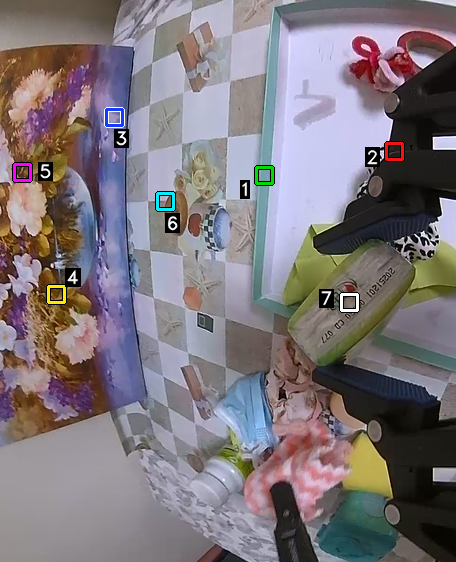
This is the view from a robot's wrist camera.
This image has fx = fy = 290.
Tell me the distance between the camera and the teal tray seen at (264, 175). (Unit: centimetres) About 23.9 centimetres
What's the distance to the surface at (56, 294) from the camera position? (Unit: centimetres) About 36.0 centimetres
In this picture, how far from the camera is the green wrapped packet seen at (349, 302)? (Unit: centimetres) About 9.2 centimetres
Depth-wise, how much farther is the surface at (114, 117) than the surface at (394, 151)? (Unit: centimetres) About 27.9 centimetres
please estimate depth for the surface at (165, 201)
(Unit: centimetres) About 34.8 centimetres
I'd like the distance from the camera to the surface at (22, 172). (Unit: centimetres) About 29.2 centimetres
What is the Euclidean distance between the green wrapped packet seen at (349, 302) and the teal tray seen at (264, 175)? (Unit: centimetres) About 17.7 centimetres
